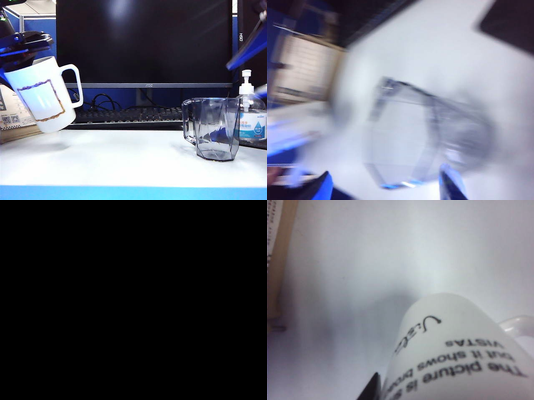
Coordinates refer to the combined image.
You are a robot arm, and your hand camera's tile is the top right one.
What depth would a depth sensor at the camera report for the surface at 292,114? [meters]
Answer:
0.347 m
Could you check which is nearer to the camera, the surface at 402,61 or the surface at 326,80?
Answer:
the surface at 402,61
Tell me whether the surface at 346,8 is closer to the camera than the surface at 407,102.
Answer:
no
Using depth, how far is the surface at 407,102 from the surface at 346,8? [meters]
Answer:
0.348 m
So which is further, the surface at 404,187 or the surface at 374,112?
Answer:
the surface at 374,112
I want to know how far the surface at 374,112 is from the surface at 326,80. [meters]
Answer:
0.254 m
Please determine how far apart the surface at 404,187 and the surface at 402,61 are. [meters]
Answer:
0.198 m
